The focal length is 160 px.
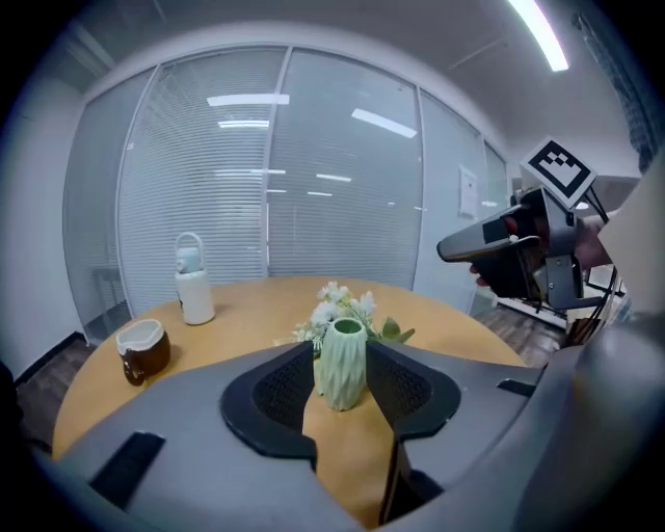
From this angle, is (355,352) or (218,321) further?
(218,321)

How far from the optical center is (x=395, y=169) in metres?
0.94

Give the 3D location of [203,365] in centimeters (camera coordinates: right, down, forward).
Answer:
(-22.4, 17.1, 19.0)

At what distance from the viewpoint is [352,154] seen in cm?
83.8

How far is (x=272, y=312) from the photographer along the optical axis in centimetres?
40.7

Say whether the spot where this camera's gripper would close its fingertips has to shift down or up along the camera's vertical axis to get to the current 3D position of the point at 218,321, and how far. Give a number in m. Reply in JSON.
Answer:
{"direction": "down", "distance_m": 0.090}

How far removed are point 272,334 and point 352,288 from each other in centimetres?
39.2

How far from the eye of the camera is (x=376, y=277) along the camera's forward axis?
3.463 ft

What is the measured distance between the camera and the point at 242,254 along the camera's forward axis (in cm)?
77.4

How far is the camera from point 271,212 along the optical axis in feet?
2.57

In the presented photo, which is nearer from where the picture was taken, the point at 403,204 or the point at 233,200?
the point at 233,200

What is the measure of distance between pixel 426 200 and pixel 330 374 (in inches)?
51.43

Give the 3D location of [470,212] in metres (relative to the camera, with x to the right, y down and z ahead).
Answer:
(1.357, -0.522, 1.254)

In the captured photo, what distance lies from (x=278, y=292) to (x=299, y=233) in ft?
1.32

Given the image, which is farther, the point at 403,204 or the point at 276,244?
the point at 403,204

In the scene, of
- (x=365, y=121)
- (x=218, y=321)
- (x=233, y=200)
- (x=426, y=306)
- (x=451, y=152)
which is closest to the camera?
(x=218, y=321)

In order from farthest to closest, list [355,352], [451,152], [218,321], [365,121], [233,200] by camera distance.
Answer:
[451,152]
[365,121]
[233,200]
[218,321]
[355,352]

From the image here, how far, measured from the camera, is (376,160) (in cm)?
88.7

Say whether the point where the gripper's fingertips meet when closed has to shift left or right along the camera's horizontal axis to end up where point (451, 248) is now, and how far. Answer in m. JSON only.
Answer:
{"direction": "right", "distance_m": 0.118}

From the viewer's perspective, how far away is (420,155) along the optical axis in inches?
38.15

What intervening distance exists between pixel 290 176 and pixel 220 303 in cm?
70.9

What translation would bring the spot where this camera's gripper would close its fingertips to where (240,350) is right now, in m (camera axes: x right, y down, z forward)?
(-0.187, 0.110, 0.137)

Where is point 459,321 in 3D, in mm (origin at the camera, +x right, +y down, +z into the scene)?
(352, 164, 362)

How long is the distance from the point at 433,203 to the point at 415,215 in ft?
0.80

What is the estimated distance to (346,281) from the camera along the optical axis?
2.420ft

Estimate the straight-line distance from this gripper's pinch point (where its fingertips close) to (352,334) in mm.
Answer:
45

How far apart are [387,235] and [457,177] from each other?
1005 mm
